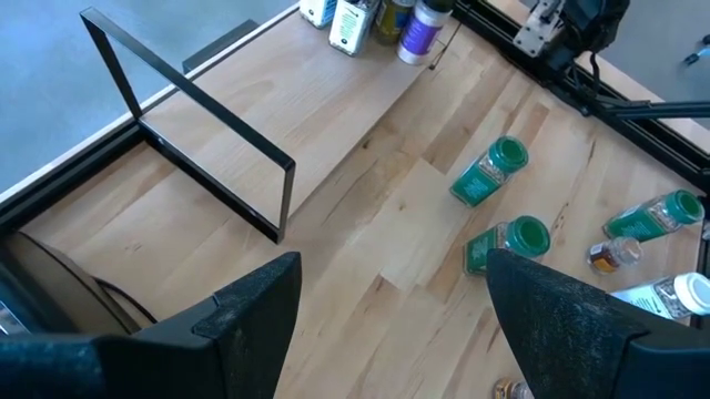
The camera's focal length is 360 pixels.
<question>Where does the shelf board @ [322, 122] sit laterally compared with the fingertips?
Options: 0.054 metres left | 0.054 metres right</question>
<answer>0.054 metres left</answer>
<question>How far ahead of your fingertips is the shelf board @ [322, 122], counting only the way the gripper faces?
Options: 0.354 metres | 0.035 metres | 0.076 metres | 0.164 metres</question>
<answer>0.354 metres</answer>
